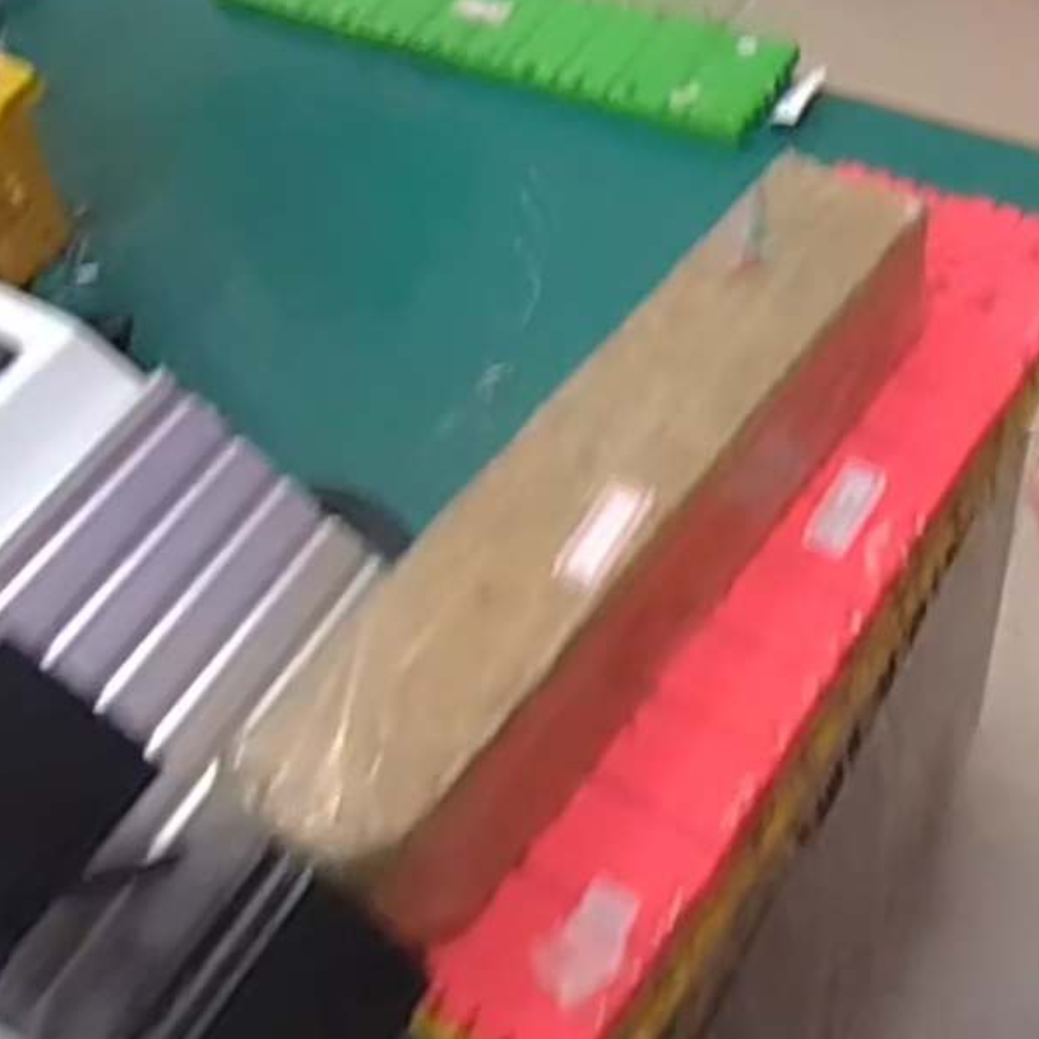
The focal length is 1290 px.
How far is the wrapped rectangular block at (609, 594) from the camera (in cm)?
40.9
